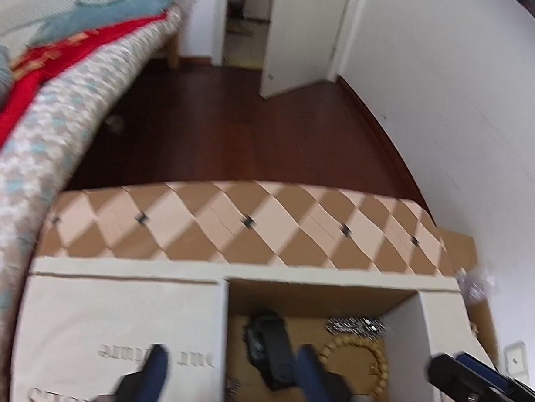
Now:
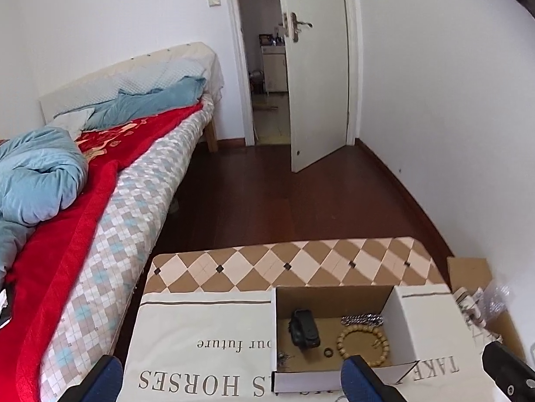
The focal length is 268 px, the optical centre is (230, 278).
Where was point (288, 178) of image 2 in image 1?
[253, 103]
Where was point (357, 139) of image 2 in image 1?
[339, 77]
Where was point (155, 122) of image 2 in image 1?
[107, 31]
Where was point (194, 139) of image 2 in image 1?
[149, 49]
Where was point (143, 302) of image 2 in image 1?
[31, 271]
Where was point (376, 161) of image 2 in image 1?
[356, 102]
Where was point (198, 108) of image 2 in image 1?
[160, 18]
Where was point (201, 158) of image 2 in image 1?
[158, 75]
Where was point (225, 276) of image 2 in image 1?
[148, 232]
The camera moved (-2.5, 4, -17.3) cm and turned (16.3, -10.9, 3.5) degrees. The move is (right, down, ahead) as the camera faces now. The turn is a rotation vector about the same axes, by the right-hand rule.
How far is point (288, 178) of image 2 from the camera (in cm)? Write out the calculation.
Same point in image 1: (253, 103)
Lens distortion: too large to triangulate
Depth by eye ≈ 159.4 cm
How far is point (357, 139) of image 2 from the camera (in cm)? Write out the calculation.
Same point in image 1: (339, 77)
Lens distortion: too large to triangulate
Depth by eye ≈ 186.8 cm
